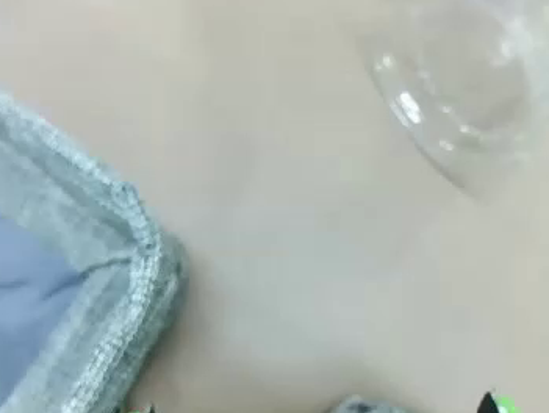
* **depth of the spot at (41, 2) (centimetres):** 27.2
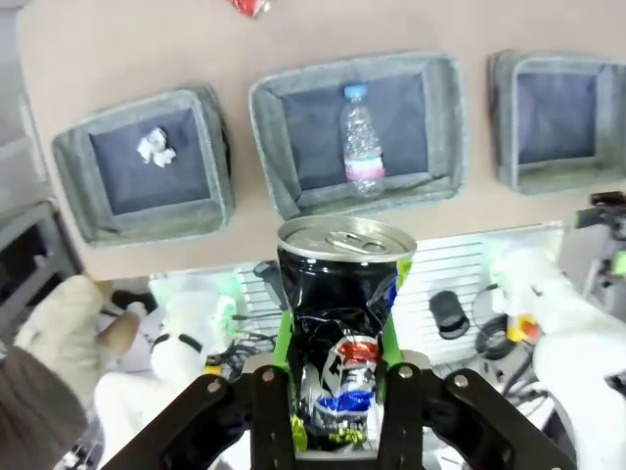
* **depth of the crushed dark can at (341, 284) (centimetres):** 12.8
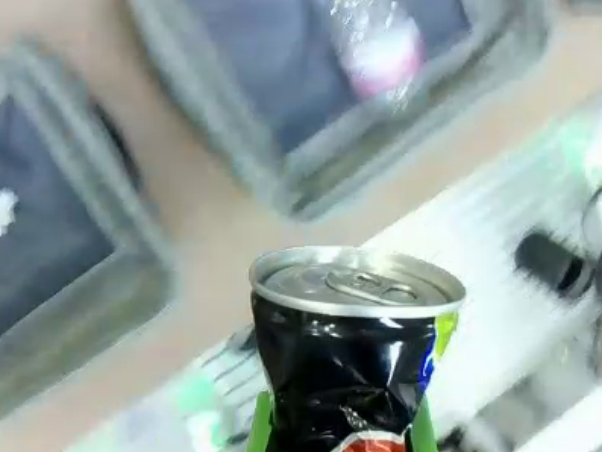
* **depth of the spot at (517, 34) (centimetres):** 44.3
